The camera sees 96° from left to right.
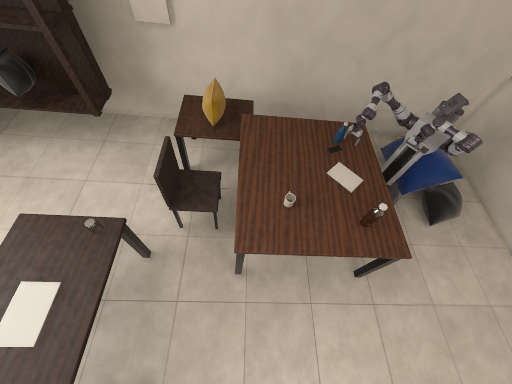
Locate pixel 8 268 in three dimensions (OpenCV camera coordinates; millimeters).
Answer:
(-1488, 460, 1397)

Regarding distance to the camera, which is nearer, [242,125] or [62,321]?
[62,321]

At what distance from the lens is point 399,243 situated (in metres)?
1.715

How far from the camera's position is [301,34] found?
91.26 inches

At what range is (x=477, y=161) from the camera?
301.2 cm

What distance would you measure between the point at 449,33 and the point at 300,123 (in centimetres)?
172.8

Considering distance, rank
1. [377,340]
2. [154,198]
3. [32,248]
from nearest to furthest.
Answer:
[32,248], [377,340], [154,198]

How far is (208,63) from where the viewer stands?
2.567m

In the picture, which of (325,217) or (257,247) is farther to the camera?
(325,217)

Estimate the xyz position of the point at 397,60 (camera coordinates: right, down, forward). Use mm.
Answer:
(1542, -1433, 2533)

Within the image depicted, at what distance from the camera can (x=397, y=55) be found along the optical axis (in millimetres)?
2488

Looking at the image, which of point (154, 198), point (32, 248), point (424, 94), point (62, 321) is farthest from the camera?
point (424, 94)

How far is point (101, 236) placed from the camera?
1551 millimetres

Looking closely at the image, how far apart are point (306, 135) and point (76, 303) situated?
2.117 meters

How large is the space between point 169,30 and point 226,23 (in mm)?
572

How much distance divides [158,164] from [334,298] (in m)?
1.932

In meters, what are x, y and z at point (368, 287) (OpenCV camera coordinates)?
(1.092, 0.927, 2.254)

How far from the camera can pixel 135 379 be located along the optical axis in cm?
173.2

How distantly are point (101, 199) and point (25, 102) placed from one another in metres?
1.161

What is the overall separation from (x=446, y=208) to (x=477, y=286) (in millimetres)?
819

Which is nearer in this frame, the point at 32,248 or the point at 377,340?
the point at 32,248

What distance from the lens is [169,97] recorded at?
2934mm

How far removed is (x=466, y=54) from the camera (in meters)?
2.477
